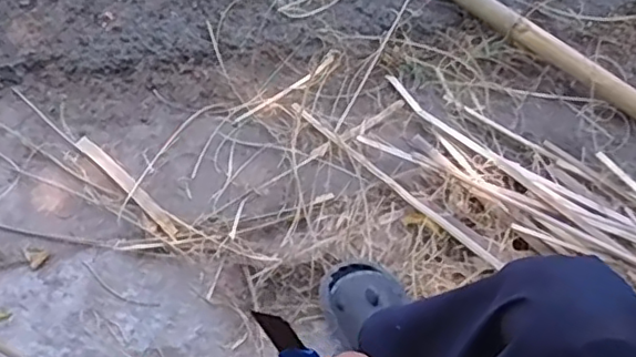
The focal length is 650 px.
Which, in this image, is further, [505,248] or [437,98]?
[437,98]

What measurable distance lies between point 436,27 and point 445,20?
29 mm

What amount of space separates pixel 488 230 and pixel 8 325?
803 millimetres

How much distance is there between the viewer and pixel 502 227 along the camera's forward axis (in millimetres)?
1145

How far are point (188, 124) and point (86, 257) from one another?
0.315 m

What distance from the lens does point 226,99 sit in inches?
50.56

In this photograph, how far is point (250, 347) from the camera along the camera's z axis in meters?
1.013

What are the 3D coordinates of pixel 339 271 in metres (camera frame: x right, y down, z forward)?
(0.035, 0.150, 1.061)

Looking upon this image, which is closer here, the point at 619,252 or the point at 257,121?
the point at 619,252

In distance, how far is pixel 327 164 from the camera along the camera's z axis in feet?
3.941

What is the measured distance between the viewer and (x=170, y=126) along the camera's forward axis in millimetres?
1251

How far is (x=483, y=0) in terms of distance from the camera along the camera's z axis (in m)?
1.408

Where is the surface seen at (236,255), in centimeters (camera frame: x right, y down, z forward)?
(-13.6, 12.9, 109.6)

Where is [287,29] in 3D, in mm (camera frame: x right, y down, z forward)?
(-64, -311, 1365)

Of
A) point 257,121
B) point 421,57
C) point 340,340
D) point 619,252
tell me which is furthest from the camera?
point 421,57

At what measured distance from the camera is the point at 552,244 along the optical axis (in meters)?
1.125

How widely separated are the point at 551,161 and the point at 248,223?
593mm

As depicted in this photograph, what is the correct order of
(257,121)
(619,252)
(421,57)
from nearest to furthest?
(619,252)
(257,121)
(421,57)

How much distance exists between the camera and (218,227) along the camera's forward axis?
113.0 centimetres

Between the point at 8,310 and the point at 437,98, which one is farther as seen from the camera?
the point at 437,98

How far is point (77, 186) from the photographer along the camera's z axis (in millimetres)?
1158

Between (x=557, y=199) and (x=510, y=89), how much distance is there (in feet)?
1.013

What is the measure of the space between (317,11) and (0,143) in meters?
0.675
